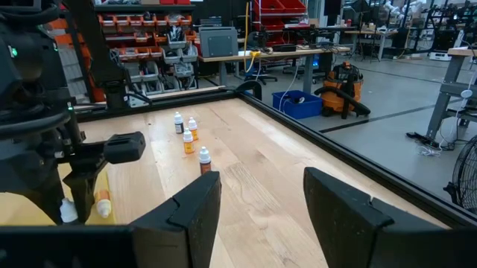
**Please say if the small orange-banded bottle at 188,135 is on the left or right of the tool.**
left

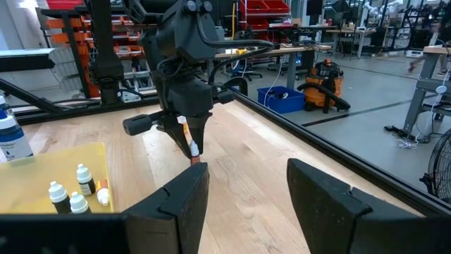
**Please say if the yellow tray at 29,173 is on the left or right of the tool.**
left

